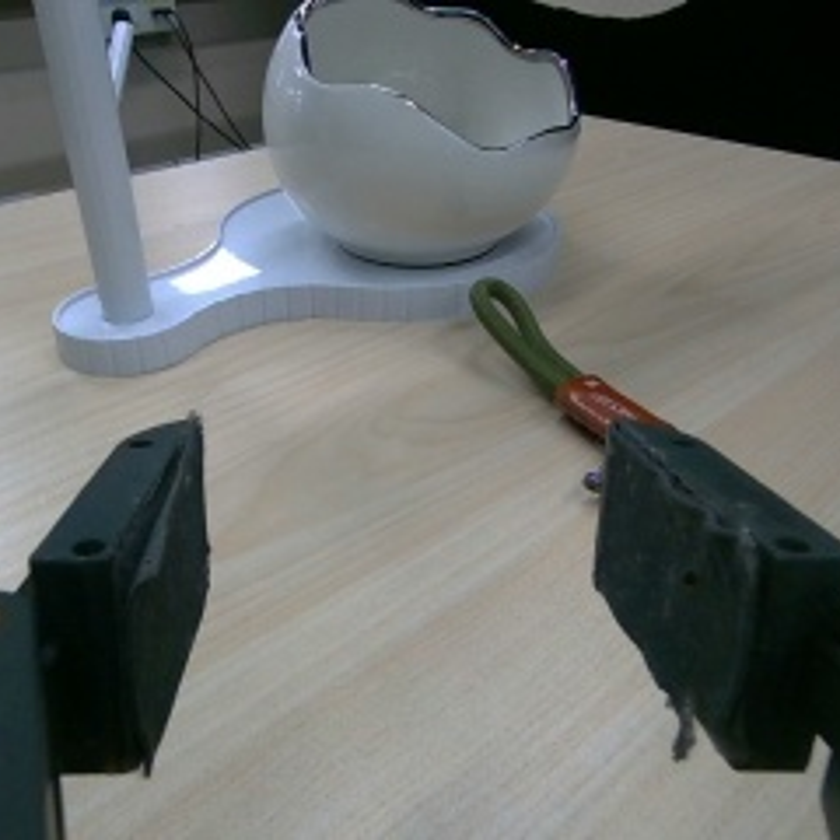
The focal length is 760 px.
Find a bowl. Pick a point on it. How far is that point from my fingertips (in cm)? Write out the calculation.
Where the fingertips would meet: pixel (407, 470), depth: about 11.4 cm
Bowl: pixel (421, 113), depth: about 26.8 cm
Ahead = object depth - fingertip depth = 26.8 - 11.4 = 15.4 cm
Right of the fingertips: about 1.8 cm
Down from the fingertips: about -11.6 cm
Straight-line distance = sqrt(ahead^2 + right^2 + down^2) = sqrt(15.4^2 + 1.8^2 + (-11.6)^2) = 19.4 cm
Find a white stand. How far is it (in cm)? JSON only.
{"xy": [274, 274], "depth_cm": 31.8}
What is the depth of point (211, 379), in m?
0.276
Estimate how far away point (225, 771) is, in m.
0.149
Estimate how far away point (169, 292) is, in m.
0.308
